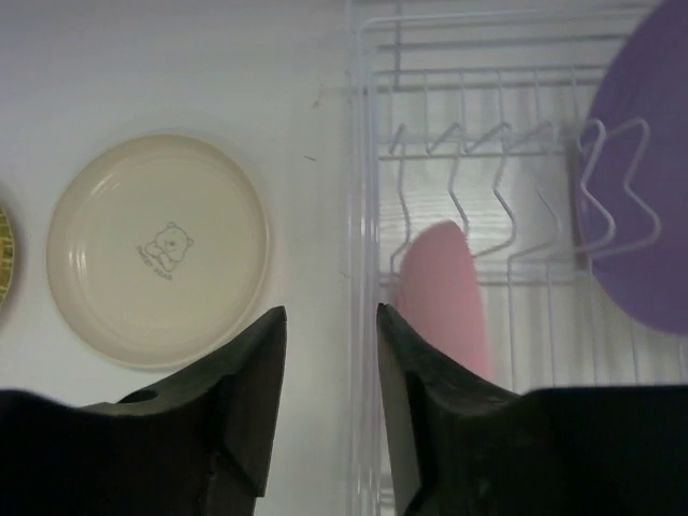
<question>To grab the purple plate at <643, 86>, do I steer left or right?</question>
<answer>right</answer>
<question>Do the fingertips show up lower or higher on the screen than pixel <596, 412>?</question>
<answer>higher</answer>
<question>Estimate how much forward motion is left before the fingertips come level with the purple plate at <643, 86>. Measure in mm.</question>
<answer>176</answer>
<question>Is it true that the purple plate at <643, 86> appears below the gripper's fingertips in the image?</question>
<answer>no</answer>
